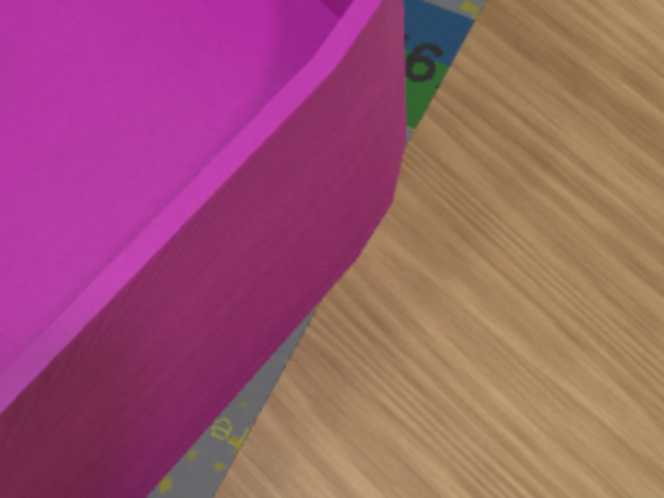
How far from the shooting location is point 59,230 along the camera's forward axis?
0.748 feet

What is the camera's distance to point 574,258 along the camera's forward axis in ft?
0.727

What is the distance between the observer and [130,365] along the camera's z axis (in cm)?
17.0

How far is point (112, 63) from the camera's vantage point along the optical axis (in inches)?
9.65

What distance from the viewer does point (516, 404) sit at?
209 mm

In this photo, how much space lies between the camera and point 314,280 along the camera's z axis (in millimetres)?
212

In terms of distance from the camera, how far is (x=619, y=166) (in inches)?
9.07

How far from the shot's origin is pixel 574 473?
0.202 metres

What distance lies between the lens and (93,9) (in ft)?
0.826
